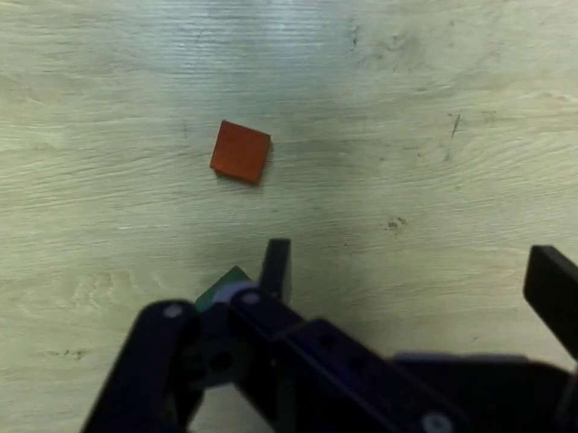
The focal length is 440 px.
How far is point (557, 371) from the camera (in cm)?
9.3
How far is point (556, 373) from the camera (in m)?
0.09
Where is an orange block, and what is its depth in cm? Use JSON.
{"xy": [242, 145], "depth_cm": 37.0}
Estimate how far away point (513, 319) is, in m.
0.45
